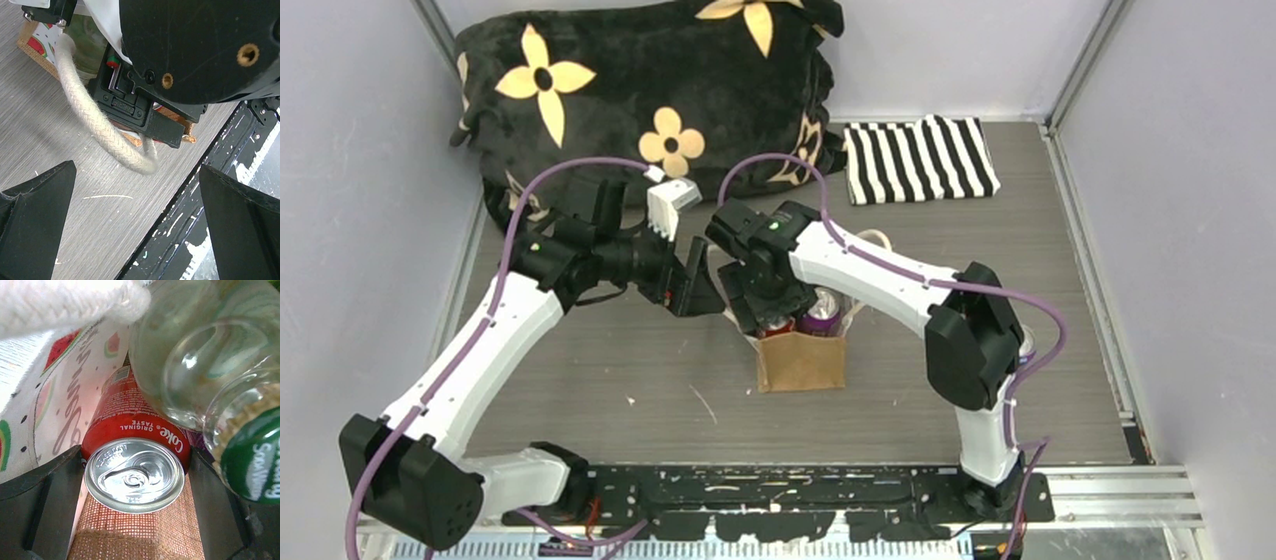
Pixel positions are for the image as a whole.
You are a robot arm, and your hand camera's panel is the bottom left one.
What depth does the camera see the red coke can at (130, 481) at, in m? 0.123
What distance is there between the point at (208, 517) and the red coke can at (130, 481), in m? 0.042
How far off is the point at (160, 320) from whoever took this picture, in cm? 8.4
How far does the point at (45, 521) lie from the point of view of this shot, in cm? 8.7
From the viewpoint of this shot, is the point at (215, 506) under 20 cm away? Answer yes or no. Yes
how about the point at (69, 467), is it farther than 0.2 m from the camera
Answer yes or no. No
